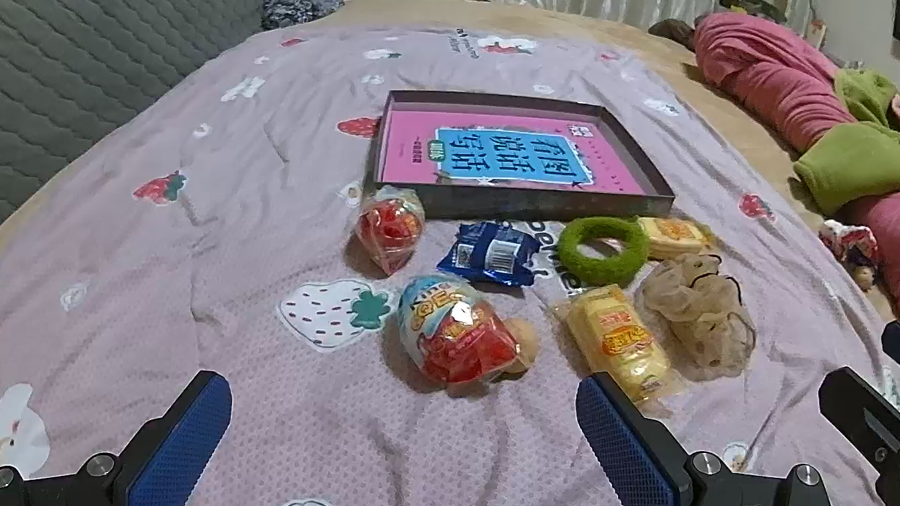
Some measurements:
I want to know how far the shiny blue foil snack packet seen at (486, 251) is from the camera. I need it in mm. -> The camera is 302 millimetres from the shiny blue foil snack packet seen at (486, 251).
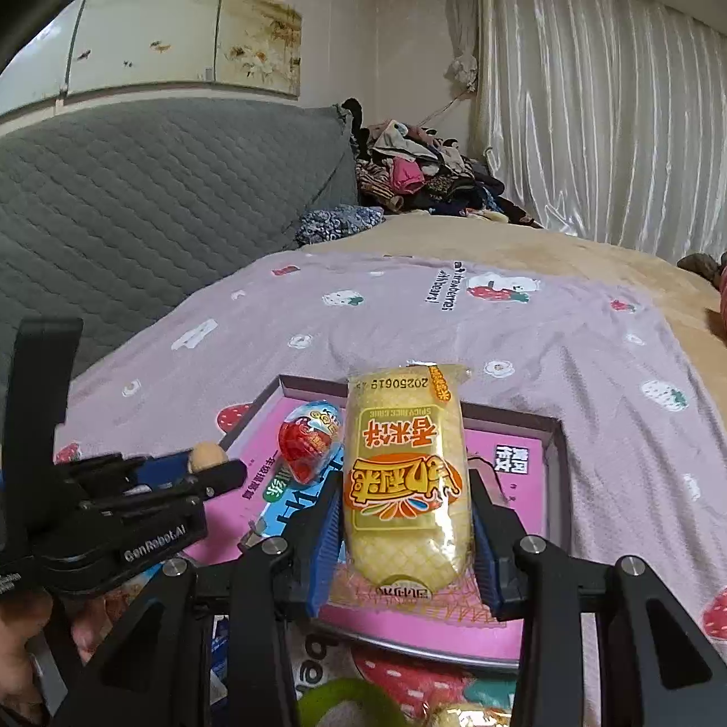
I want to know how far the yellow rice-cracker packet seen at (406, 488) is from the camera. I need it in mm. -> The camera is 95 millimetres from the yellow rice-cracker packet seen at (406, 488).
